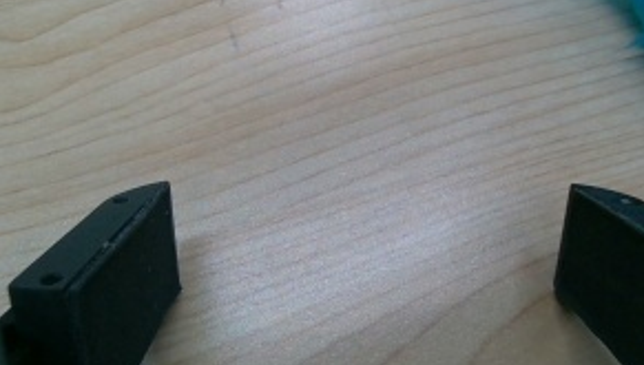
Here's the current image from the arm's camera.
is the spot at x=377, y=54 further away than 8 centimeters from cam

yes

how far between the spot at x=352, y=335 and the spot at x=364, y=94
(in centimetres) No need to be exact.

Somewhere around 6 centimeters.

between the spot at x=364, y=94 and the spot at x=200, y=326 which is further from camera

the spot at x=364, y=94

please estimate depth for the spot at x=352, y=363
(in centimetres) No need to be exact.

Looks like 9 centimeters.

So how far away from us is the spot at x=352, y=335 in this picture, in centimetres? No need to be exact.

10 centimeters from the camera.

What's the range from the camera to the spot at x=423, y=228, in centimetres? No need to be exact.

Maybe 11 centimeters.

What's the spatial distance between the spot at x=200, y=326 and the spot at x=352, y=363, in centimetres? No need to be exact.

Best guess: 3 centimeters.

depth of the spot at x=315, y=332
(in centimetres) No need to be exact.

Its depth is about 10 centimeters.

